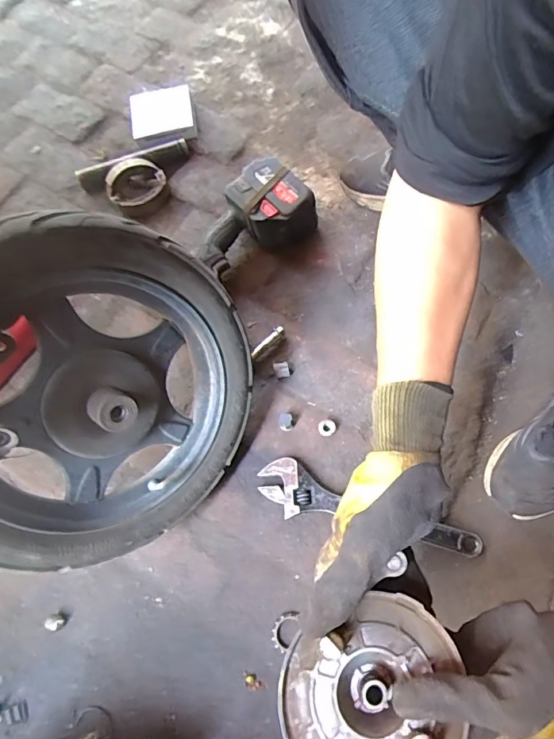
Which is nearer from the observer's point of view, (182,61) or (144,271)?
(144,271)

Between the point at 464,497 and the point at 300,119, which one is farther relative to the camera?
the point at 300,119

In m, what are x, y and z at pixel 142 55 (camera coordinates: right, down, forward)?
(-0.268, -0.645, 1.029)

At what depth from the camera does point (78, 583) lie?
1.927ft

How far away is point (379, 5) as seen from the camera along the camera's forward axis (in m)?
0.33

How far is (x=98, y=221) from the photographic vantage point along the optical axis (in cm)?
43.7

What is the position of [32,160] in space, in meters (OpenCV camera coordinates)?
(-0.447, -0.383, 0.937)

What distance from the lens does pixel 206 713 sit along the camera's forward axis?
507 mm

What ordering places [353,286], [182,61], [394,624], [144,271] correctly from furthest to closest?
[182,61] → [353,286] → [144,271] → [394,624]

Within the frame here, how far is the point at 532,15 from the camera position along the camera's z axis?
0.21 metres

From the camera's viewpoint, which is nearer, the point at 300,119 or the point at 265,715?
the point at 265,715

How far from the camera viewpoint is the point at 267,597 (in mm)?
542

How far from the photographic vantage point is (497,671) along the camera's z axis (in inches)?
10.51

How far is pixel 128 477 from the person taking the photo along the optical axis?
2.085 ft

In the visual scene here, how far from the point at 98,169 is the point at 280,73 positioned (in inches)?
16.24

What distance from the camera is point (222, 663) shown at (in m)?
0.52

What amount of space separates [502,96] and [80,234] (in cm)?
34.4

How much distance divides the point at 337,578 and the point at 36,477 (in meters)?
0.50

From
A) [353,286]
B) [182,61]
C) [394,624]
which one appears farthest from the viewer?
[182,61]

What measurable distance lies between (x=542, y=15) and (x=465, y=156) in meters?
0.09

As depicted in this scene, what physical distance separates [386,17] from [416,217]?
137 millimetres

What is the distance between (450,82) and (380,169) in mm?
449

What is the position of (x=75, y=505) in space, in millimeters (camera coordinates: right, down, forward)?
(-206, 146, 492)
